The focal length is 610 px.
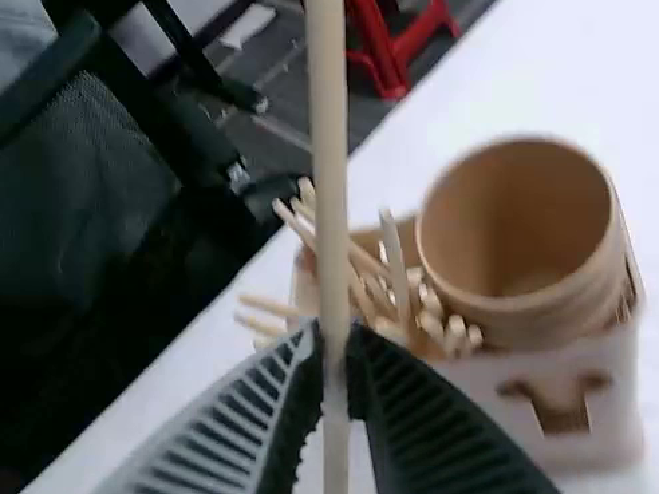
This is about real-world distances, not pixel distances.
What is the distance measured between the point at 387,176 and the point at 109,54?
0.249 meters

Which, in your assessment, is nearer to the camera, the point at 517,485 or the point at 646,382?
the point at 517,485

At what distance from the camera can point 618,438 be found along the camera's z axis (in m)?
0.290

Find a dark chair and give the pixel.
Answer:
(56, 205)

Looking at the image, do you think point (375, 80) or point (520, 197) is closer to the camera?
point (520, 197)

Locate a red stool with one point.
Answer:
(363,10)

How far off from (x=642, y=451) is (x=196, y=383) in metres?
0.287

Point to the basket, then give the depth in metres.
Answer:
[577, 411], 0.263 metres

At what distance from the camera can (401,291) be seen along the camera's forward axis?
0.715ft

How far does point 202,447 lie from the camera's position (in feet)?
0.318

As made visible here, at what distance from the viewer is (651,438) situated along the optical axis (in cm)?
32.0

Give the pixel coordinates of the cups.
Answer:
(524, 237)

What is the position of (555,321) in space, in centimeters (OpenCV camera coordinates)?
(7.4, 2.4, 19.8)

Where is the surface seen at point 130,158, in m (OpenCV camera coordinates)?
(-0.194, -0.086, 0.598)

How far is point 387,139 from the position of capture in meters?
0.483

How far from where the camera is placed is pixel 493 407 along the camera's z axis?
25.8 centimetres

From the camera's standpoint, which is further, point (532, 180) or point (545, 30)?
point (545, 30)

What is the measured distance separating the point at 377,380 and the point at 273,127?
158.2 centimetres

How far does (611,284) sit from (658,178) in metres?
0.231

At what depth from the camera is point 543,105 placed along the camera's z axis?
1.456ft

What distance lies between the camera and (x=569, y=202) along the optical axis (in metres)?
0.224
